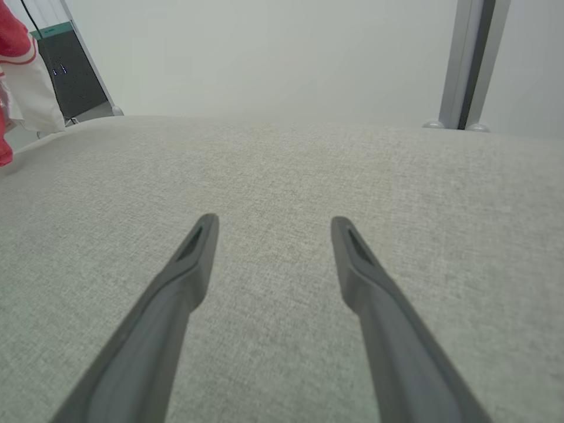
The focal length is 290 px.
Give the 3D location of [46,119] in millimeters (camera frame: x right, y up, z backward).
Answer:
(-318, 124, -373)

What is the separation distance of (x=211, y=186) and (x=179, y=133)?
0.167m

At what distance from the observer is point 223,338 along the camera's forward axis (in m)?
0.125

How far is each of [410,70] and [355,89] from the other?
10.2 cm

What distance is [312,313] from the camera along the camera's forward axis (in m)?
0.129

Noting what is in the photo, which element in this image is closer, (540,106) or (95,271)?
(95,271)

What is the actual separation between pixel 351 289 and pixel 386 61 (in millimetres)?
531

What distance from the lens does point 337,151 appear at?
248mm

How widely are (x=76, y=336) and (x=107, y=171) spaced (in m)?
0.192

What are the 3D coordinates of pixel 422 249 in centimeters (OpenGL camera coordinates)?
(7.2, -2.0, -14.7)

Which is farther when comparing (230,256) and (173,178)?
(173,178)

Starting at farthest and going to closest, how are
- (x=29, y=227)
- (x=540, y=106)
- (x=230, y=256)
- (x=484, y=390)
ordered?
1. (x=540, y=106)
2. (x=29, y=227)
3. (x=230, y=256)
4. (x=484, y=390)

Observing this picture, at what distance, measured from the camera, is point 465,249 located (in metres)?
0.144

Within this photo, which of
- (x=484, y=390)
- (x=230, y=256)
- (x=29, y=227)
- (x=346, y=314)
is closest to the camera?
(x=484, y=390)

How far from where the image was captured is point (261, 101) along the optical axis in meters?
0.666

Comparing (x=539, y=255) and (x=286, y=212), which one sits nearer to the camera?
(x=539, y=255)

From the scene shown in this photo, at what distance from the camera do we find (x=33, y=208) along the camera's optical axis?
0.797 ft

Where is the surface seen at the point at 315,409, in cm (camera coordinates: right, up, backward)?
(1.2, -6.9, -10.0)

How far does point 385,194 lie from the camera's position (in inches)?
7.39

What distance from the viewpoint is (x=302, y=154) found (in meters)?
0.253

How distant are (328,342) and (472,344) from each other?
0.055 m

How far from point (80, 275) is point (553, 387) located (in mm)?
227

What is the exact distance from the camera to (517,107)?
456 mm
